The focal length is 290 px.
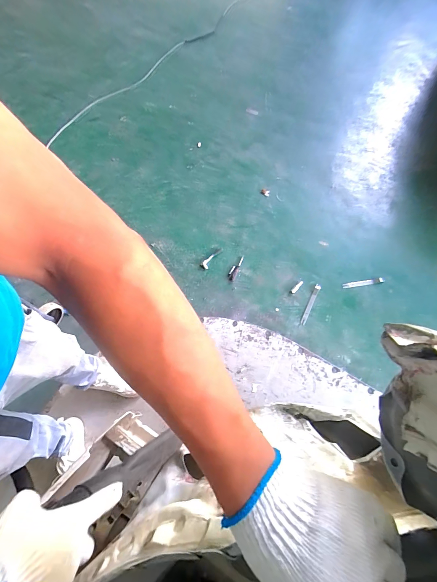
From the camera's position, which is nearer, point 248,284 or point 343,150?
point 248,284

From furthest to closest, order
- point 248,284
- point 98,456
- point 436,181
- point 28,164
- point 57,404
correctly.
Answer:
point 436,181 > point 248,284 > point 57,404 > point 98,456 > point 28,164

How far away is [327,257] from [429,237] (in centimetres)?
53.4

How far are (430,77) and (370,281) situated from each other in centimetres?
155.9

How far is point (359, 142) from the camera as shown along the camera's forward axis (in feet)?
5.885

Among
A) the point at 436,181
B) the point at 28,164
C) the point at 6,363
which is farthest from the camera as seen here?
the point at 436,181

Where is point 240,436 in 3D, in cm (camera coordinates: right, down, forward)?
(1.7, 11.0, 22.1)

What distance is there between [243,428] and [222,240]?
140.3cm

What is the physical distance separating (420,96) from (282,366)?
6.668 feet

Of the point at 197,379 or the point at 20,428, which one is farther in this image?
the point at 20,428

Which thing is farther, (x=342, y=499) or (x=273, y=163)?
(x=273, y=163)

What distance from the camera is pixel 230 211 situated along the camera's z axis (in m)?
1.652

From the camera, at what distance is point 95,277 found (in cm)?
17.8

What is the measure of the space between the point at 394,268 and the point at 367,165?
2.230 ft

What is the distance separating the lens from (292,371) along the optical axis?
1172mm

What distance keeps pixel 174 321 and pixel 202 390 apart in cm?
5.3

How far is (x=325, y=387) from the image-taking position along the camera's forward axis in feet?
3.737

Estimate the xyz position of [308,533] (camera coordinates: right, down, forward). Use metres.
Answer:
(0.063, 0.169, 0.205)

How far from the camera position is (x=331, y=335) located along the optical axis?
1.425 metres

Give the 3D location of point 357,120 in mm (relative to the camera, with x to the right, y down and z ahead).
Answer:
(864, -1064, 1821)

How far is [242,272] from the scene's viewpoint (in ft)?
5.002

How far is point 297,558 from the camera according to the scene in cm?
19.8

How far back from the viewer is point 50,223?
0.535ft
